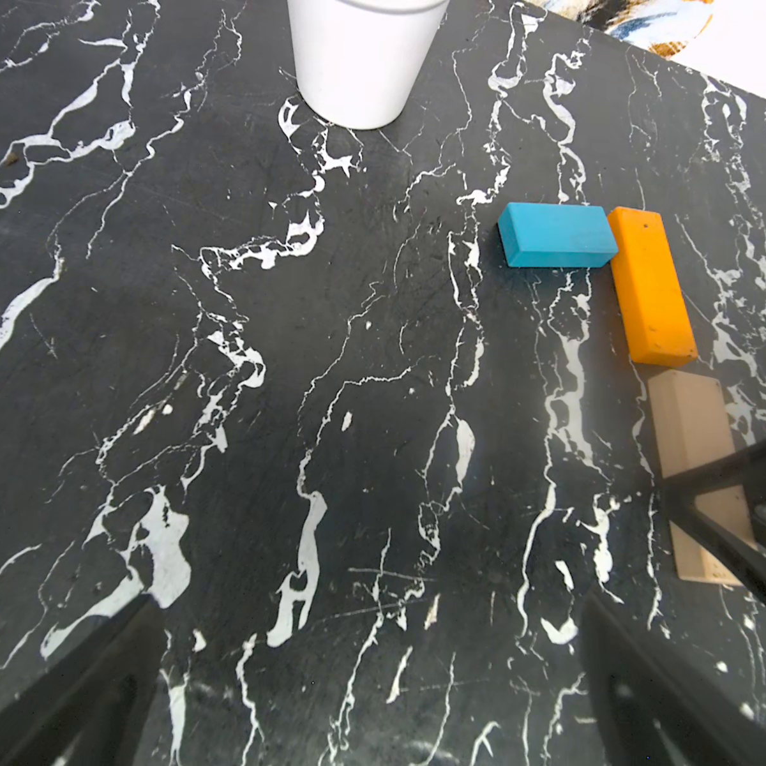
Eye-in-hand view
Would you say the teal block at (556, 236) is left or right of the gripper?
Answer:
right
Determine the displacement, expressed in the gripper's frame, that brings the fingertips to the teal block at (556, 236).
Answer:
3.9 in to the right, 1.8 in up, 6.8 in forward
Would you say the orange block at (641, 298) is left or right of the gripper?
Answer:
right
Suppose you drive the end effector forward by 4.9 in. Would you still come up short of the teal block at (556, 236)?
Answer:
yes
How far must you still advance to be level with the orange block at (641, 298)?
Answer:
6.2 in
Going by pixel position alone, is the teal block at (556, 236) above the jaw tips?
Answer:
yes
